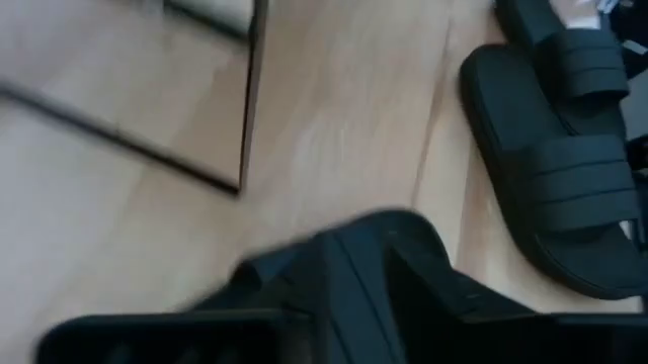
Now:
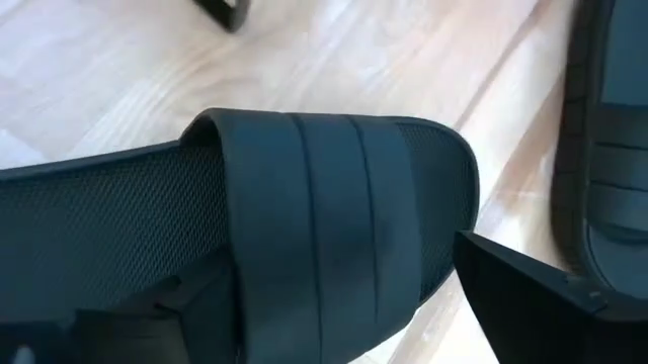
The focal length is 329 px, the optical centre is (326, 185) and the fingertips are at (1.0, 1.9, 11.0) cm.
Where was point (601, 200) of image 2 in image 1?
[541, 215]
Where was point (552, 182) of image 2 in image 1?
[503, 217]
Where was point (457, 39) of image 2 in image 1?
[387, 151]
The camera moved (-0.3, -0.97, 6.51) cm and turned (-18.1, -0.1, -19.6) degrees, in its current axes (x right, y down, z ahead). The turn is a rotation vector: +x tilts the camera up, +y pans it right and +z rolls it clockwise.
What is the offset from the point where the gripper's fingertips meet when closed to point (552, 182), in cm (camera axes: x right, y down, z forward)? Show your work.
Same point in image 1: (503, 217)
Lens distortion: small
With the camera's turn undone = (503, 217) rotated by (18.1, 0.1, 19.6) degrees = (499, 172)
Shift in x = 499 - 552 = -53 px
Pixels from centre = 499 - 326 = 173 px
Depth = (focal length · move right - pixels from centre · move ahead) / shift = (329 · (-0.3) - 173 · 6.51) / (-53) = (-98.7 - 1126.23) / (-53) = -1224.93 / (-53) = 23.1 cm
Right of the camera ≈ 16.0 cm
Down from the camera ≈ -0.2 cm
Offset = (right, down, depth) - fingertips = (16.0, -0.2, 23.1) - (1.0, 1.9, 11.0) = (15.0, -2.1, 12.1) cm
Would the fingertips close on that exact spot? no
